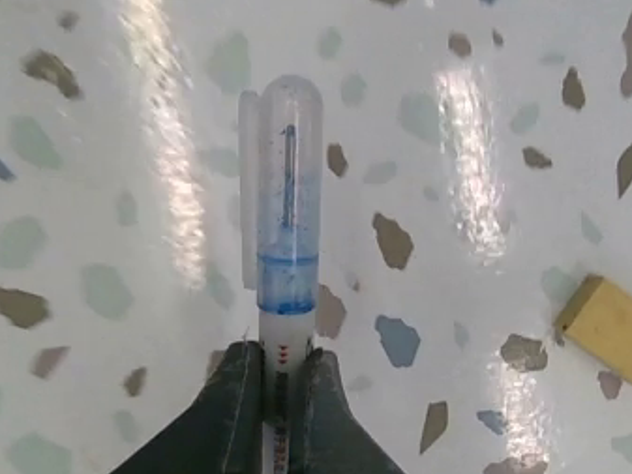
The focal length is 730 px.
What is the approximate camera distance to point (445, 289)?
23.7 centimetres

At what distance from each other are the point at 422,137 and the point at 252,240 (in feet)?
0.209

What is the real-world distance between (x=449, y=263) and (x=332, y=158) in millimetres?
51

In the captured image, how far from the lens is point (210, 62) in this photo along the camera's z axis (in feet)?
0.755

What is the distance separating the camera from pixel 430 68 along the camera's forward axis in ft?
0.766

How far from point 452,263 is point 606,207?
5.4 centimetres

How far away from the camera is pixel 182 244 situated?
0.232 meters

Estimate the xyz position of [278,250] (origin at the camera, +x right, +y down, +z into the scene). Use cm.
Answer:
(-0.6, 0.2, 12.7)

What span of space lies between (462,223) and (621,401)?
81mm

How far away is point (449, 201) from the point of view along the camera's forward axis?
23.6cm

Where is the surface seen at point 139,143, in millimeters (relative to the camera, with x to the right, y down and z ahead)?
(-55, -29, 230)

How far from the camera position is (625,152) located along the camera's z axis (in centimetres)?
23.8

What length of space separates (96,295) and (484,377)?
0.128 m

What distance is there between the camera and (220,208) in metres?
0.232

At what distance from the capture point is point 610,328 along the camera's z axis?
0.227 meters

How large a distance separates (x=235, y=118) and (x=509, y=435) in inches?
5.37

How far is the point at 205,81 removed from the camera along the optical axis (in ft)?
0.756

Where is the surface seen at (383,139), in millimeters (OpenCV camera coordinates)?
(22, -31, 234)
